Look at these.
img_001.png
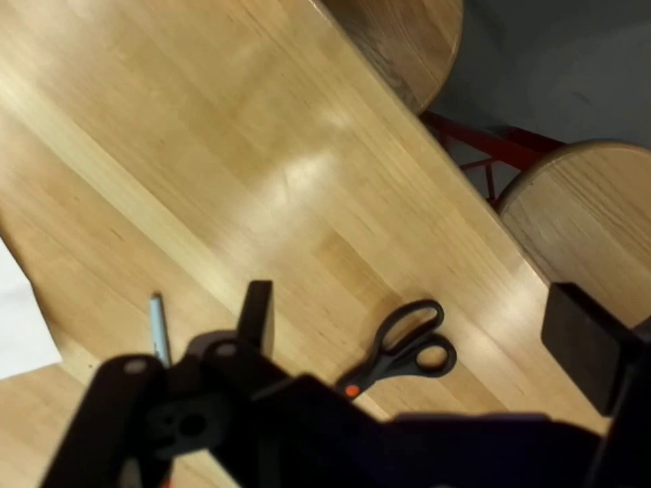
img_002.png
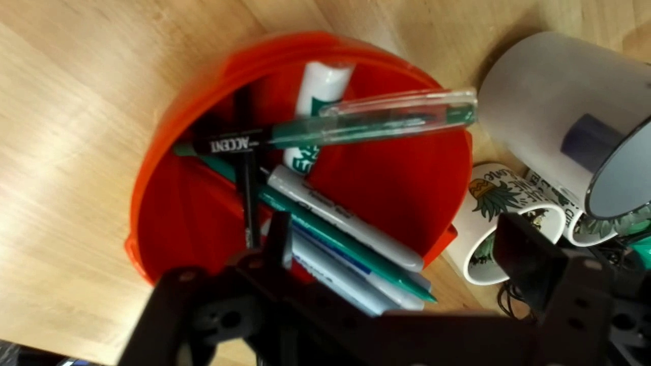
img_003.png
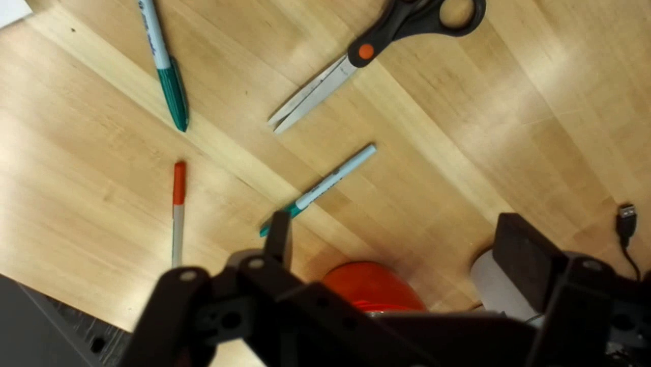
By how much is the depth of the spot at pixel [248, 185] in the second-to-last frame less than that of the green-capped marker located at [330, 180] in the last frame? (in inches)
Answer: 6.9 inches.
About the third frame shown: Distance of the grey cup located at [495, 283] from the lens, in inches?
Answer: Approx. 14.7 inches.
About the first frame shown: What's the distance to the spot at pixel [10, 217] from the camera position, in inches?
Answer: Approx. 14.0 inches.
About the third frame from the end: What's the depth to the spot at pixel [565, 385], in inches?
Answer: Approx. 17.3 inches.
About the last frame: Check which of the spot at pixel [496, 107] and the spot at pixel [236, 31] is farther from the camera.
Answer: The spot at pixel [496, 107].
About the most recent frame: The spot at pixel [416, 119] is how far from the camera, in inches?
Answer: Approx. 12.6 inches.
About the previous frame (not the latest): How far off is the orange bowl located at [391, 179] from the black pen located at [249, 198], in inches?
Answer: Approx. 3.1 inches.
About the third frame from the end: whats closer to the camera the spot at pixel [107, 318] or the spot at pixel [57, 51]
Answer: The spot at pixel [57, 51].
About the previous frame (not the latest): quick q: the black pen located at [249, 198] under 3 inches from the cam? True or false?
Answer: False.
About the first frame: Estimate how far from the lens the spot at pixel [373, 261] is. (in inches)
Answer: Approx. 15.4 inches.
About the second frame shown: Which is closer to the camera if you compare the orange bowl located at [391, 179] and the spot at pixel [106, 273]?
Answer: The orange bowl located at [391, 179].
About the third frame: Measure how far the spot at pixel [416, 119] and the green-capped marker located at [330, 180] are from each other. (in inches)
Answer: Approx. 3.6 inches.
